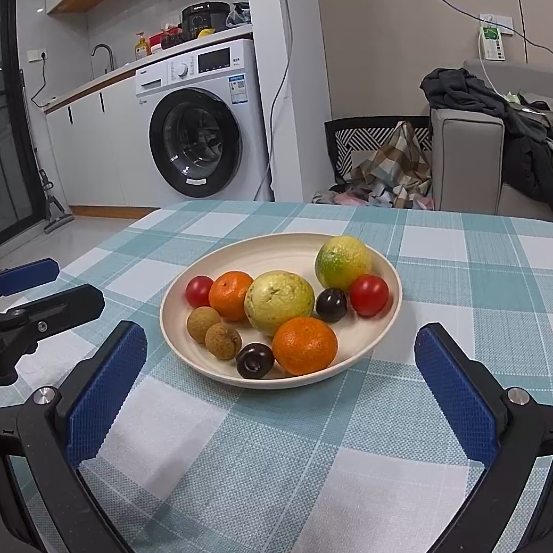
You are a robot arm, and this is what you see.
> If a person described the brown fruit near (201, 318) as being to the left of the red tomato near (367, 294) here, did they get it right?
Yes.
> To move the red tomato near (367, 294) to the centre of the picture, should it be slid left or right?
Left.
